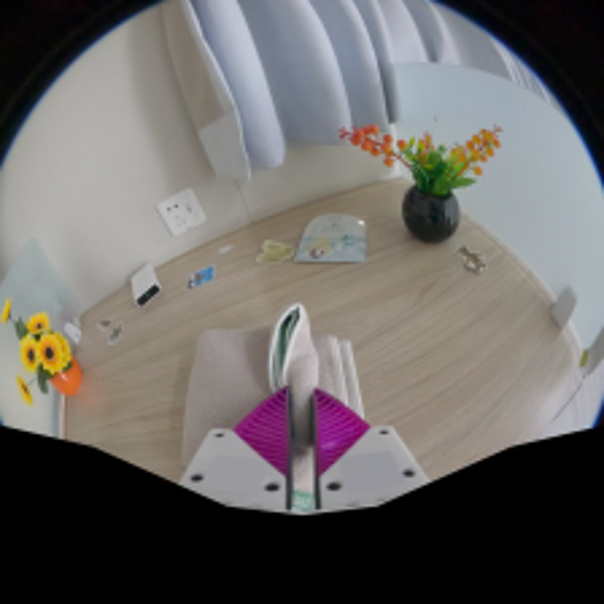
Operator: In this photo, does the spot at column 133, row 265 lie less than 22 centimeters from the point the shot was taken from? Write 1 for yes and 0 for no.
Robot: 0
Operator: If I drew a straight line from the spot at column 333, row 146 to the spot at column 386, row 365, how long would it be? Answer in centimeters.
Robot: 45.4 centimeters.
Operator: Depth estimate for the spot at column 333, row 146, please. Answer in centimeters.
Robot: 43.5 centimeters.
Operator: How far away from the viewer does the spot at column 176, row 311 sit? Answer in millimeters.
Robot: 370 millimeters.
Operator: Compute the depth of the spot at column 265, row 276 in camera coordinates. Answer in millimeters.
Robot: 375 millimeters.
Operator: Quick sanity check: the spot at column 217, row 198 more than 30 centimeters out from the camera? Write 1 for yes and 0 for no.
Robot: 1
